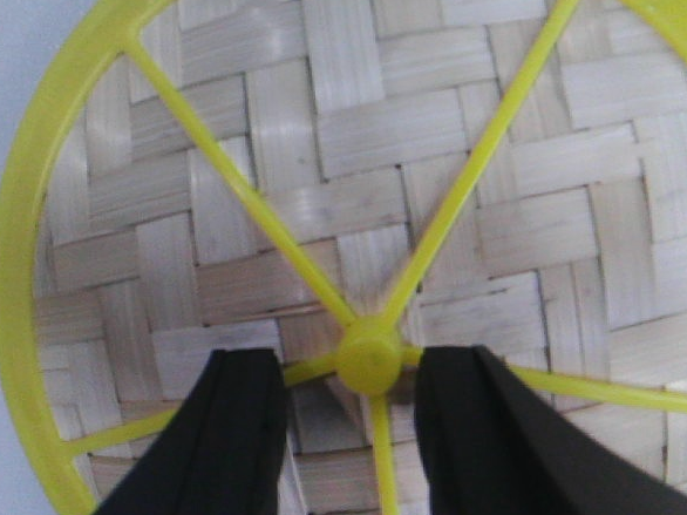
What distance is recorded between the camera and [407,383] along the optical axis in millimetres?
135

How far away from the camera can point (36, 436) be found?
0.167 m

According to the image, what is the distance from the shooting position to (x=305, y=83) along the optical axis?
13.7 cm

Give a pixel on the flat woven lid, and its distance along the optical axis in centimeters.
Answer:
(375, 180), 13.4 centimeters

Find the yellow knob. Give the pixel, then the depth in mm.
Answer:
[371,354], 123 mm

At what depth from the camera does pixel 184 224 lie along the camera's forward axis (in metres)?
0.142

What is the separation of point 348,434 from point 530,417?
62mm

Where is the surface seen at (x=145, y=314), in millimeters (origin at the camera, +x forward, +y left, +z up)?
(147, 50, -15)

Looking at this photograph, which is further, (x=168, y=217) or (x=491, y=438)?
(x=168, y=217)

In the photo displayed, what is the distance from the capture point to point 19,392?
16.6 centimetres

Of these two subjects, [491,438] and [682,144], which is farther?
[682,144]

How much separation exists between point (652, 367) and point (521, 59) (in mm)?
79

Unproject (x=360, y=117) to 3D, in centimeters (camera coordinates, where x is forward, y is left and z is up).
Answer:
(13.5, -0.4, 3.3)

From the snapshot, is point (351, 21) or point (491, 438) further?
point (351, 21)

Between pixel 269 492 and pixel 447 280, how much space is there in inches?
2.47

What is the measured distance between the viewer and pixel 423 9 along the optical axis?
136 millimetres

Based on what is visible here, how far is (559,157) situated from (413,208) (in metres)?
0.036

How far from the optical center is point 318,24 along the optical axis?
0.137 m

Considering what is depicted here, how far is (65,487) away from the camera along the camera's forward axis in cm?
16.8
